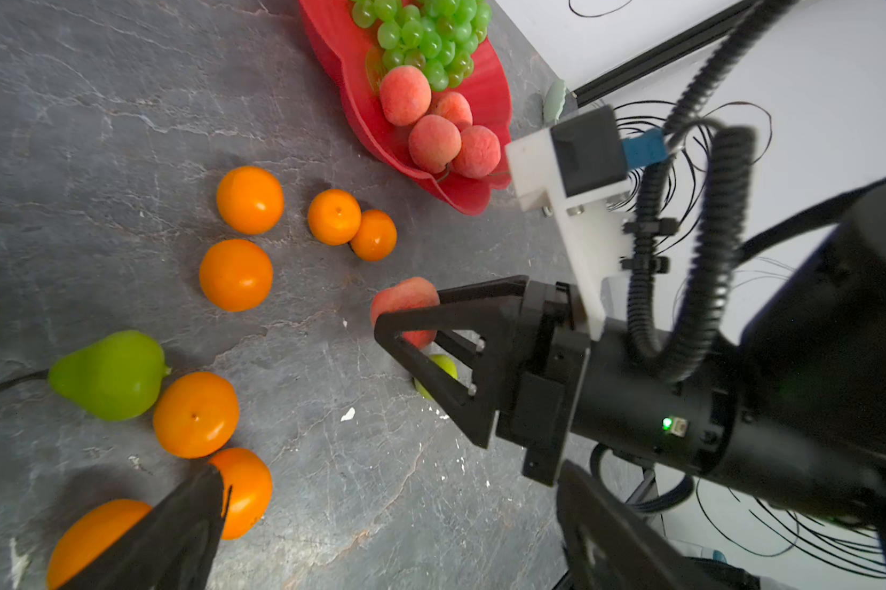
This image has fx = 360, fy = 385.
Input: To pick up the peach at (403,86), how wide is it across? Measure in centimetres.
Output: 4.0 cm
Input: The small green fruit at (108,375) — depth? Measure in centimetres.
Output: 12.7 cm
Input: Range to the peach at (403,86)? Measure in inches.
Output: 10.8 in
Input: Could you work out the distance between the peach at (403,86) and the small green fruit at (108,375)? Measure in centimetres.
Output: 24.9 cm
